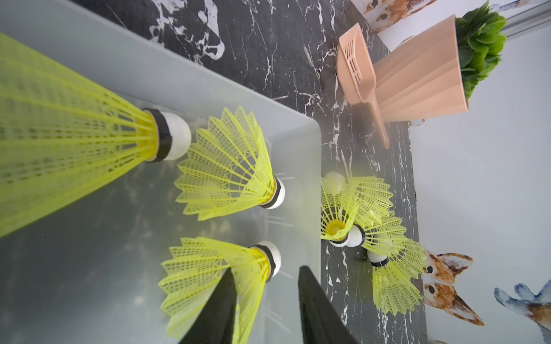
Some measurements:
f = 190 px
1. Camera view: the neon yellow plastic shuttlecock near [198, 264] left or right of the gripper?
left
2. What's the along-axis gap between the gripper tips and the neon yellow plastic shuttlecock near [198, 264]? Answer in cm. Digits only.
2
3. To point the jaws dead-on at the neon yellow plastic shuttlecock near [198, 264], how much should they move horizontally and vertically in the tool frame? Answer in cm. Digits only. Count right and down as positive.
-5, 2
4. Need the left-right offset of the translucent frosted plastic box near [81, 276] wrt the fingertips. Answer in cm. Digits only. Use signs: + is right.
-9
